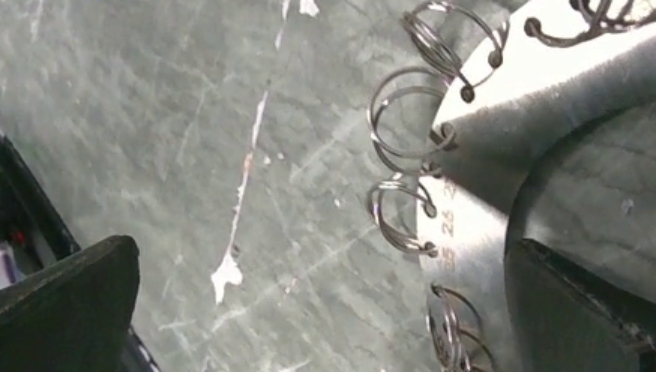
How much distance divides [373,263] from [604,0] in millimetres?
105

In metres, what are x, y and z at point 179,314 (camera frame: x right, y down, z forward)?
(-0.074, 0.064, 0.328)

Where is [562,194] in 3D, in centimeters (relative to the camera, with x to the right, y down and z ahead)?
(5.2, 0.2, 14.3)

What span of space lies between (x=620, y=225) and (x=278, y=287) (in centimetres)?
14.2

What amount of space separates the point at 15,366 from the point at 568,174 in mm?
111

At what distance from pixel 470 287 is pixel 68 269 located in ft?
0.330

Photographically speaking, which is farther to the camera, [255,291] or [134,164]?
[134,164]

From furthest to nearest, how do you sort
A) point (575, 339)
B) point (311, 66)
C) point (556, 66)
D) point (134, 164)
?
point (134, 164), point (311, 66), point (556, 66), point (575, 339)

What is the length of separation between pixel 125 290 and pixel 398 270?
8.2cm

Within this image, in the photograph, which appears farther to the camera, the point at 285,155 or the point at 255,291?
the point at 255,291

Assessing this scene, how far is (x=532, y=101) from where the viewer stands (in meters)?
0.142

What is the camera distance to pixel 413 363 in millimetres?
200

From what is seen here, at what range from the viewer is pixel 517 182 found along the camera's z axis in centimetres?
15.1

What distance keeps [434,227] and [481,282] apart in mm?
19

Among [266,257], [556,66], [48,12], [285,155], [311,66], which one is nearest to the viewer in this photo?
[556,66]

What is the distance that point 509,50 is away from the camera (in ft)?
0.466

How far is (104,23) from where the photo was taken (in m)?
0.295

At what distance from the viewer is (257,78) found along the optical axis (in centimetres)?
21.8

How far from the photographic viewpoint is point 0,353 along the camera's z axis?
0.092m

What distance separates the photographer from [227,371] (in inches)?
12.05

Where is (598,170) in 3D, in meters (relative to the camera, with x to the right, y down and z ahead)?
(0.057, -0.003, 0.135)

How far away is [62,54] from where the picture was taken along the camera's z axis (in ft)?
1.140
